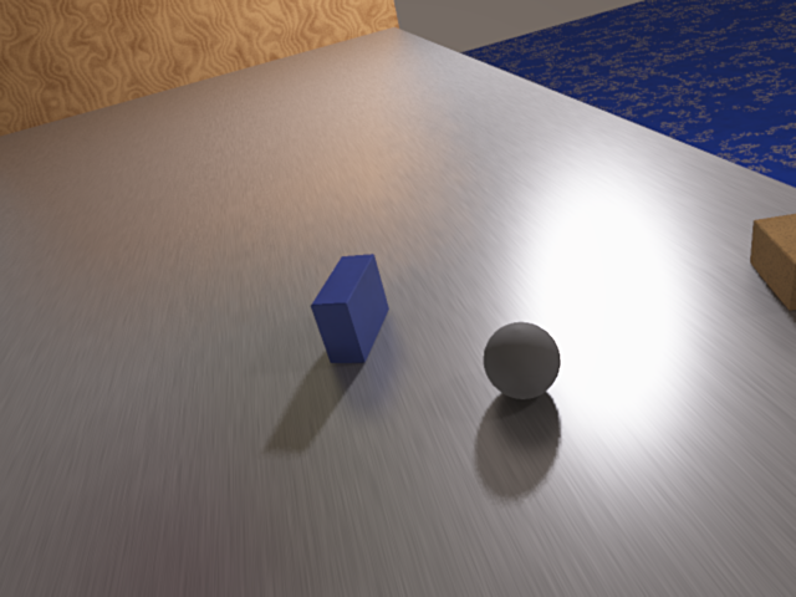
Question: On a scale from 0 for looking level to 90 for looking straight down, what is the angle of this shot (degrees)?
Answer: 31

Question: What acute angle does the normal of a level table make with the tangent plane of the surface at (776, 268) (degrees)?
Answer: 0

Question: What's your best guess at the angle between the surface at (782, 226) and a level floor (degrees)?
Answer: 0

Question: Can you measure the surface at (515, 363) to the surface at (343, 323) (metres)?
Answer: 0.121

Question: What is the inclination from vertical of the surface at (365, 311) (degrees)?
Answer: 0

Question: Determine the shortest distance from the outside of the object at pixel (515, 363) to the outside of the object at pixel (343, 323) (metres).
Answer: 0.089

